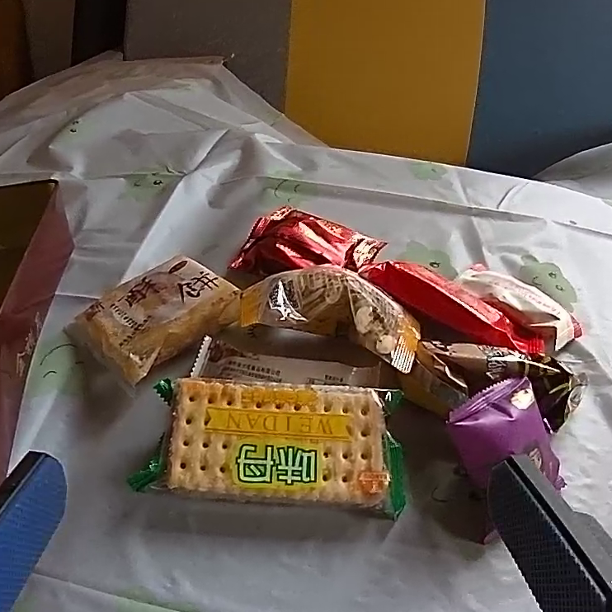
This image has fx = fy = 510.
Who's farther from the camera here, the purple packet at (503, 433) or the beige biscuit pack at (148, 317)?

The beige biscuit pack

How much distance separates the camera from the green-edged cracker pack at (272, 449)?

197 millimetres

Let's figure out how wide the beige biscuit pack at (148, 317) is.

81 millimetres

